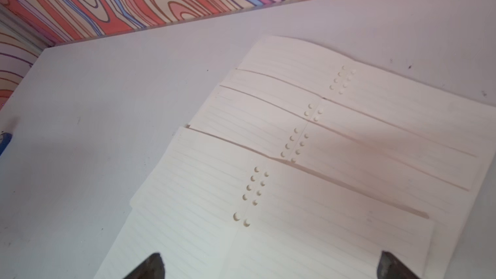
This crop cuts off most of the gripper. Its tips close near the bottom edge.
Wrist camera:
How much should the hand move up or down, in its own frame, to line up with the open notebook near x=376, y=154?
Down 2.2 centimeters
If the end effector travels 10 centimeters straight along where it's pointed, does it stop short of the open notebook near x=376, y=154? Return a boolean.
True
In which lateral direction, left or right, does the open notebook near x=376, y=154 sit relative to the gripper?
right
